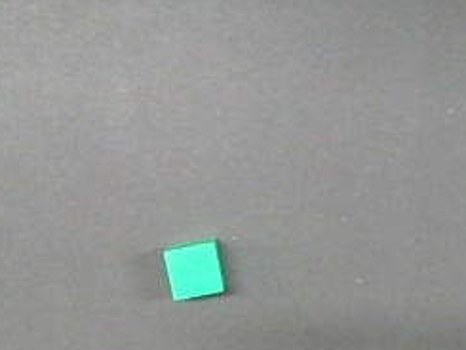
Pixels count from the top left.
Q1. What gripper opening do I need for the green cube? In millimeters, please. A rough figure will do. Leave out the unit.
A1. 37

